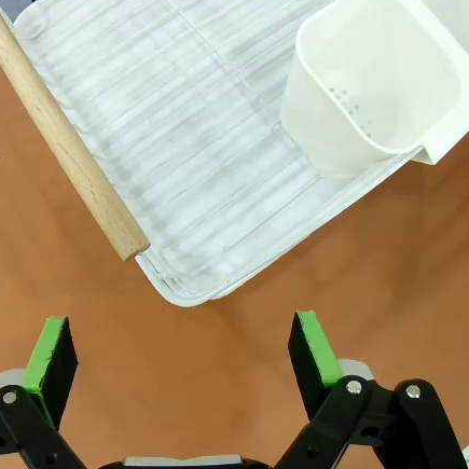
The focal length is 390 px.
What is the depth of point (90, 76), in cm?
32.3
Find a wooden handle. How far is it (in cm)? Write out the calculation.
Position in the image: (50, 129)
Opposite edges: (28, 114), (53, 98)
Size in the image = √((53 − 28)² + (114 − 98)²) = 30 px
Real size ≈ 1.4 cm
Depth = focal length × real size / size in the image = 390 × 1.4 / 30 = 18.2 cm
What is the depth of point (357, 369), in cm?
10.6
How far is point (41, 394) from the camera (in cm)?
10.3
